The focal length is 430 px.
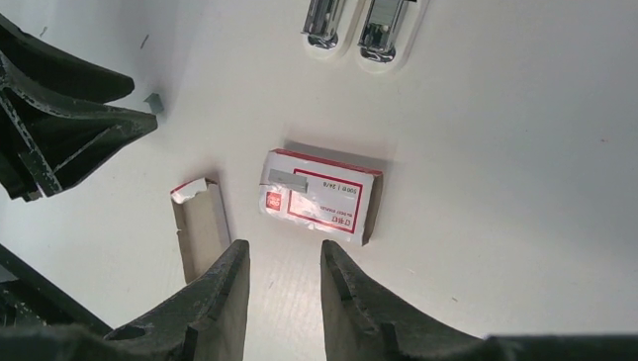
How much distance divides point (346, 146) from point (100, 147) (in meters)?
0.161

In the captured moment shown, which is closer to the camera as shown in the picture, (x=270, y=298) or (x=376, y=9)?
(x=376, y=9)

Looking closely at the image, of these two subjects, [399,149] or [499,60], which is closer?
[499,60]

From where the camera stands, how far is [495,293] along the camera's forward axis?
8.03 inches

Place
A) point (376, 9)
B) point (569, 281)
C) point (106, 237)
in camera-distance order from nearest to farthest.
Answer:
point (569, 281) → point (376, 9) → point (106, 237)

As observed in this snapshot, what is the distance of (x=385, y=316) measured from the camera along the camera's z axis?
0.082m

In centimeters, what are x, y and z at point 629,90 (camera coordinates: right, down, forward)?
(12.6, -3.6, 18.2)

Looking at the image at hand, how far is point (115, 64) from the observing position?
0.337 metres

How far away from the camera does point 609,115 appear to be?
0.607 ft

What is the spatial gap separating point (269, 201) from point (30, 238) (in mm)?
298

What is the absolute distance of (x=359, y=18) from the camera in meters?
0.238

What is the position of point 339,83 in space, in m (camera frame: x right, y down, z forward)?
(0.011, -0.054, 0.244)

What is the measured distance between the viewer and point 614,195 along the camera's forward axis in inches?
7.23

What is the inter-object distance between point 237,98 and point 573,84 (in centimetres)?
18.4

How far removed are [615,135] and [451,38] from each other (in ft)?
0.274

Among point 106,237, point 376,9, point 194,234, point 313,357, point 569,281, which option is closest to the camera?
point 569,281

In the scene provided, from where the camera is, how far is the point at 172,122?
30.5cm

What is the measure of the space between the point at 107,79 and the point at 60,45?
132 millimetres

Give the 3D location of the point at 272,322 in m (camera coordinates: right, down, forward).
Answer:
(-0.030, 0.090, 0.263)

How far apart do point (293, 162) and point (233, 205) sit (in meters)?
0.062

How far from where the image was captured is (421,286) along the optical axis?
0.723ft

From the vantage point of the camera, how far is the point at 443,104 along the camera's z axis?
217mm

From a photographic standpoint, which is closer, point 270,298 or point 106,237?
point 270,298
